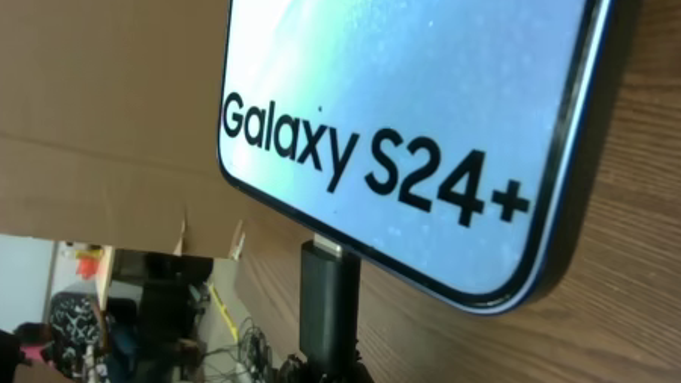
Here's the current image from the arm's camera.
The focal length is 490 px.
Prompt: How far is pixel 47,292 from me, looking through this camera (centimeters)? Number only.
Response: 307

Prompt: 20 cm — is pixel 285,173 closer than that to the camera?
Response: yes

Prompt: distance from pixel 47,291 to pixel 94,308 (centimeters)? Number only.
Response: 39

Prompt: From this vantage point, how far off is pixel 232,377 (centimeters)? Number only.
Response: 269

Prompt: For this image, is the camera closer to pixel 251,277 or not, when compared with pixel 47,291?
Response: yes

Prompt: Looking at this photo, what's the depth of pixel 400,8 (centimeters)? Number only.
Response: 6

